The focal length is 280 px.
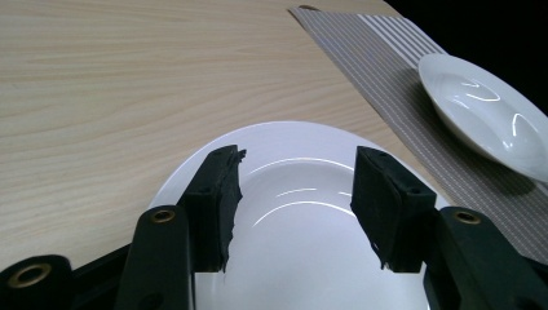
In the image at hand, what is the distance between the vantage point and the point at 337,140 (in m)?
0.195

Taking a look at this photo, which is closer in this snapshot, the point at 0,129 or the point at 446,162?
the point at 0,129

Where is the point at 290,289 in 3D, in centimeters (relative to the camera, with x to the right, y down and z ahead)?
(0.9, 7.6, 15.7)

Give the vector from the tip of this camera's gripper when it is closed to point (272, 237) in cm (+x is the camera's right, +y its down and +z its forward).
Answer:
(-1.1, 4.3, 5.9)

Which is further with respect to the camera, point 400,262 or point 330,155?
point 330,155

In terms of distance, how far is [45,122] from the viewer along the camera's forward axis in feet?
0.606

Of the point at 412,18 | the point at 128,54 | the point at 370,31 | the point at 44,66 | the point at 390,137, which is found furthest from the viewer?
the point at 412,18

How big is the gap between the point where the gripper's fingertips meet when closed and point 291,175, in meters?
0.068

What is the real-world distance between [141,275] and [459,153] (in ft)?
1.192

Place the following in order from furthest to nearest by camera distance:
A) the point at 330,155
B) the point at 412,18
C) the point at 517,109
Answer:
1. the point at 412,18
2. the point at 517,109
3. the point at 330,155

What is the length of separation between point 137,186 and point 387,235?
6.12 inches

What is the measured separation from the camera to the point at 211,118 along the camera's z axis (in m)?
0.233

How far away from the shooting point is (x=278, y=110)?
26.6 cm

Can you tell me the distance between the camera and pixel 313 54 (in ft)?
1.151

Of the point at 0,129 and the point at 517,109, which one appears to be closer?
the point at 0,129

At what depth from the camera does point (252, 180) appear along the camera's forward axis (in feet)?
0.547

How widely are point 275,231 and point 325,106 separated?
0.535 ft

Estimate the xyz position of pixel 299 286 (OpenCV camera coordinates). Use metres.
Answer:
(0.014, 0.075, 0.160)

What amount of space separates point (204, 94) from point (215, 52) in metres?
0.068

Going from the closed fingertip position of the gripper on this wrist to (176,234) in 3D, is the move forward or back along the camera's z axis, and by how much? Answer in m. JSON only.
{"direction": "back", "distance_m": 0.051}

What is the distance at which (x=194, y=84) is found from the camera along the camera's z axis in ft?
0.824

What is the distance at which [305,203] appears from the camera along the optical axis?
0.626 ft

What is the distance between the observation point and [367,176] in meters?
0.088

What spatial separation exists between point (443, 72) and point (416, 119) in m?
0.110

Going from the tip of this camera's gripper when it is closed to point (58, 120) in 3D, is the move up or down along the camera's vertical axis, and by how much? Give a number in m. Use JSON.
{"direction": "up", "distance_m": 0.031}

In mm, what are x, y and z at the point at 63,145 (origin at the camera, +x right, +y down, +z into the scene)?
(-135, -6, 179)

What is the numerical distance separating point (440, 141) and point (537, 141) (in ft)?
0.468
